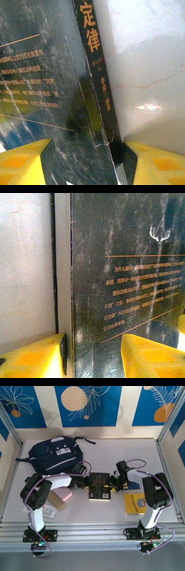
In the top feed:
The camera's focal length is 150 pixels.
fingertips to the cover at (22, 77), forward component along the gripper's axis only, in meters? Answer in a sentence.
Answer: Projected onto the approach axis, the distance from the fingertips to the cover at (22, 77) comes to 0.016 meters.
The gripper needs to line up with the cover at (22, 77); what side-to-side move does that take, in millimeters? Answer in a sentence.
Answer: The horizontal offset in the image from the tool tip to the cover at (22, 77) is 40 millimeters to the left.
